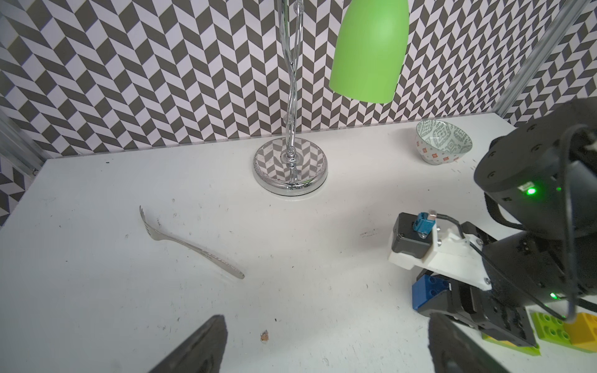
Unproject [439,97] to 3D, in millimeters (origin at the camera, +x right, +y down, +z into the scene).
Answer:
(335, -256, 561)

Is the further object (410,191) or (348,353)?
(410,191)

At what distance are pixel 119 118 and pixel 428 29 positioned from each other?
0.619 m

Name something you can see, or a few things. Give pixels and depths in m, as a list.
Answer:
- brick [426,288]: 0.261 m
- thin metal fork [191,246]: 0.293 m

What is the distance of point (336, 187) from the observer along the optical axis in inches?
15.47

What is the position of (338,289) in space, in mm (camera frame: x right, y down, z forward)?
(32, 113, 279)

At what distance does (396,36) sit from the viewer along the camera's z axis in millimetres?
207

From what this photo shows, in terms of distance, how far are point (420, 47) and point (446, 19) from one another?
0.062m

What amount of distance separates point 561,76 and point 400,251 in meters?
0.781

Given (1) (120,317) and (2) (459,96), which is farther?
(2) (459,96)

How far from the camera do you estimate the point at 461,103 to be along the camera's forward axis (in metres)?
0.604

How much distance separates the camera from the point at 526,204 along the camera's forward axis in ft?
0.471

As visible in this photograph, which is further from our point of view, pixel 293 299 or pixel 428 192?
pixel 428 192

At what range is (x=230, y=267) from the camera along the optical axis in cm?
27.4

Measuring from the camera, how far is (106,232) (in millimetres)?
299

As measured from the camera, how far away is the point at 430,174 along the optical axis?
44.2 cm

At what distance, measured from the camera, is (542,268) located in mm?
163

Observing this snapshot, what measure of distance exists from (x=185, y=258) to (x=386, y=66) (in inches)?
13.13
